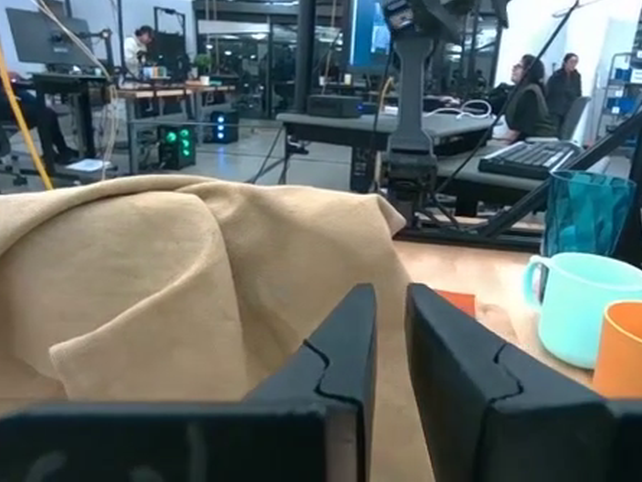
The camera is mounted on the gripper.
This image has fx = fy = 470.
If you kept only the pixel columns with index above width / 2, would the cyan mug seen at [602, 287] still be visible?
yes
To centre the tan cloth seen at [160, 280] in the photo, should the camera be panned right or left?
left
